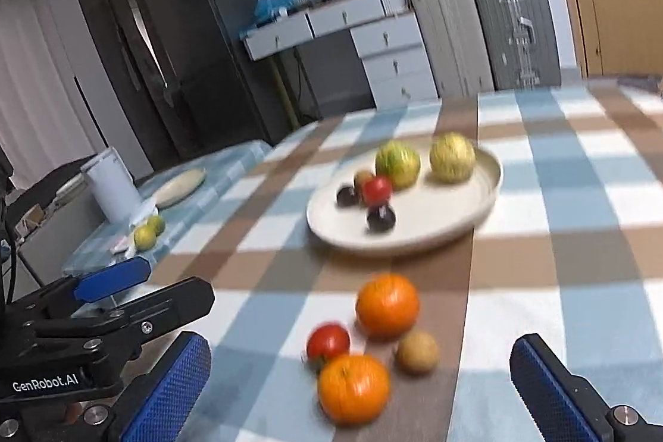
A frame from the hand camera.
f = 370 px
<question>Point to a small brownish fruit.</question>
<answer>(x=418, y=350)</answer>
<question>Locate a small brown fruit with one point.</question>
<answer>(x=362, y=179)</answer>
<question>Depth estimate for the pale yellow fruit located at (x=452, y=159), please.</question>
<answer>35.7 centimetres</answer>
